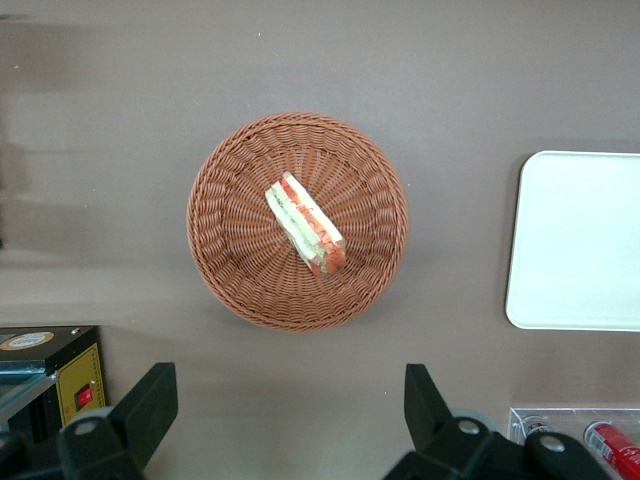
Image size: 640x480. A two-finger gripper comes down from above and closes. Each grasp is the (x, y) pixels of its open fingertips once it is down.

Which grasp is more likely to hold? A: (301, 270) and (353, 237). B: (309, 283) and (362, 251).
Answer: A

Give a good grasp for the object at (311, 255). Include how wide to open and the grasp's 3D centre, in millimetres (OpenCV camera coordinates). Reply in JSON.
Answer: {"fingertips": [[286, 256], [355, 239]], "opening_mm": 86, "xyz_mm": [-2, 4, 470]}

